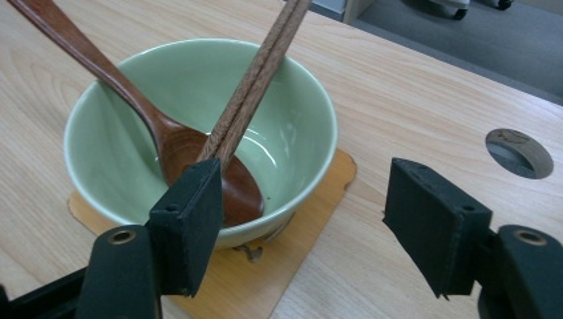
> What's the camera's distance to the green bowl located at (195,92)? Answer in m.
Around 0.182 metres
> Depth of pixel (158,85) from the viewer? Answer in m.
Around 0.168 metres
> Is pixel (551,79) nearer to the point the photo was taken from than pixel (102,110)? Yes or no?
No
